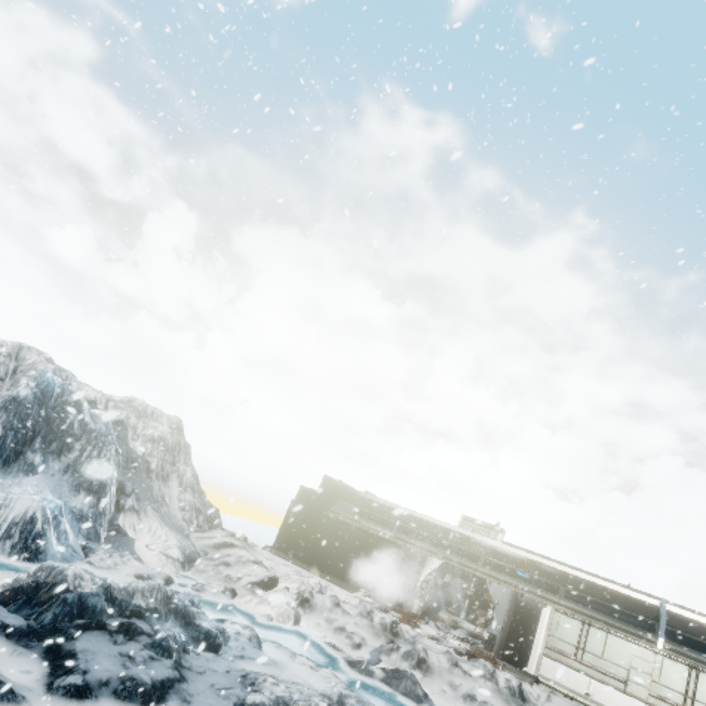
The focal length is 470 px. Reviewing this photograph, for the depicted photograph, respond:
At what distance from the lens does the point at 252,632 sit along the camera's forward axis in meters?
13.2

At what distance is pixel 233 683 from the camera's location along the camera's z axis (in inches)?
396

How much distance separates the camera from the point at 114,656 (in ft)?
29.4

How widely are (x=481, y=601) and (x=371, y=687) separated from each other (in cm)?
1449

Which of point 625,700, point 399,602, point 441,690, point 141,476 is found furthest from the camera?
point 141,476

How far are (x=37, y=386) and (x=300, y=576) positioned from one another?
1369cm

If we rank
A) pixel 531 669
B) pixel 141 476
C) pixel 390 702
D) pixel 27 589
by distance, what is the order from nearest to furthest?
pixel 27 589, pixel 390 702, pixel 531 669, pixel 141 476

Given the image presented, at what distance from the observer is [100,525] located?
57.8 ft

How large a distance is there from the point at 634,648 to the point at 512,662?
4.61 m

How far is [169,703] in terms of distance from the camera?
8531 millimetres

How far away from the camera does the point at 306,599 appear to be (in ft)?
58.2

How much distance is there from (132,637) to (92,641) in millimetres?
752

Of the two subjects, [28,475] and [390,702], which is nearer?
[390,702]

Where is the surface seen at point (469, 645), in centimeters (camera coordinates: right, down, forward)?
(485, 1225, 1854)

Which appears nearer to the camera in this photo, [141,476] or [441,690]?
[441,690]

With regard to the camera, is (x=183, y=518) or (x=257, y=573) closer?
(x=257, y=573)

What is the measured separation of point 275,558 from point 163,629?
13.4 meters

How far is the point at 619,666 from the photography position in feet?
53.6

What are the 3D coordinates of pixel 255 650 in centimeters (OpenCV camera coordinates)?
(-264, 825, 1258)

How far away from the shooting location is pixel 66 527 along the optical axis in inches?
621

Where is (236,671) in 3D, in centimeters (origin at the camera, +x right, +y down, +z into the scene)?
(-267, 745, 1062)

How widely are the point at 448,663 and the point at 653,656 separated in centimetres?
766

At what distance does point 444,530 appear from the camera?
79.5 ft
